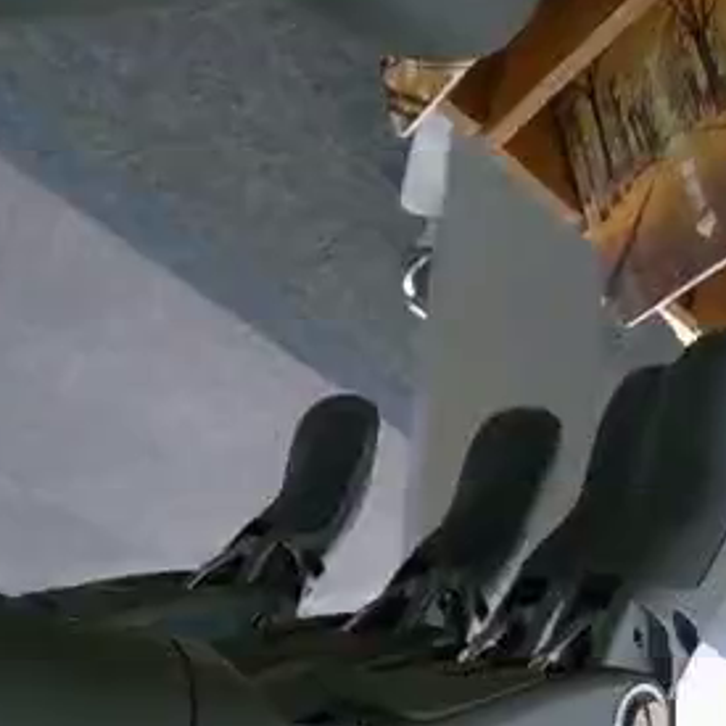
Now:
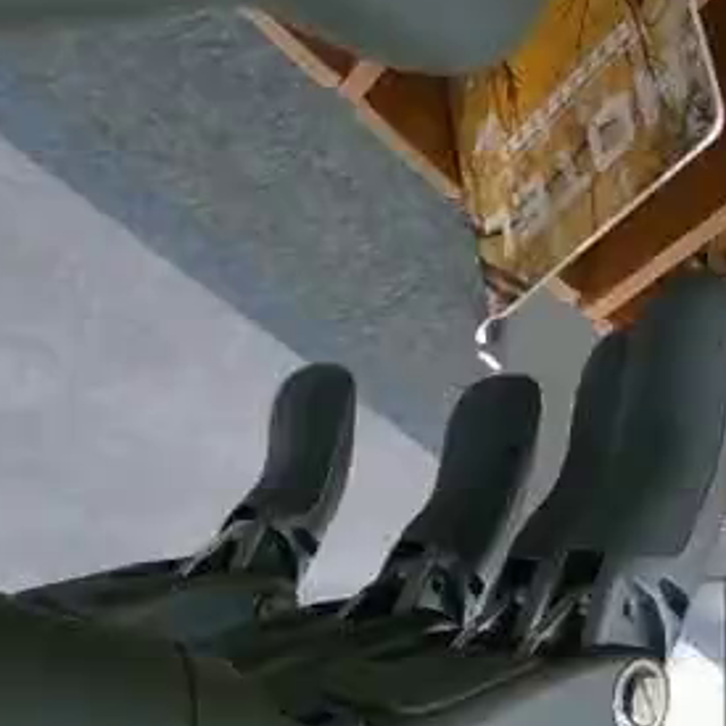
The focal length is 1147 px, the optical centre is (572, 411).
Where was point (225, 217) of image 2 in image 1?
[143, 170]
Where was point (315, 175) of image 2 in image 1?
[233, 124]
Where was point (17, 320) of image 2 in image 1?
out of view
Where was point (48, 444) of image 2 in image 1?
out of view
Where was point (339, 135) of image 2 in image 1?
[256, 83]
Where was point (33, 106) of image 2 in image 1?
out of view
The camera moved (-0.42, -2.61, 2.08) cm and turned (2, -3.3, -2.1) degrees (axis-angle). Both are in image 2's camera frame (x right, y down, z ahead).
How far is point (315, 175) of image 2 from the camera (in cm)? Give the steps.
In image 1: (233, 124)
Lens distortion: small
With the camera's turn undone = (233, 124) rotated by (-2, 3.3, 2.1) degrees = (316, 159)
Shift in y = 159 - 175 = -16 px
Pixels from centre = 159 - 411 = -252 px
Depth = (focal length * move down - pixels from centre * move ahead) / shift = (1147 * (-2.61) - (-252) * 2.08) / (-16) = (-2993.67 - (-524.16)) / (-16) = -2469.51 / (-16) = 154.3 cm
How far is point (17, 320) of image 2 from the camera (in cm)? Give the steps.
In image 1: out of view, so can't triangulate
Depth by eye ≈ 187.9 cm
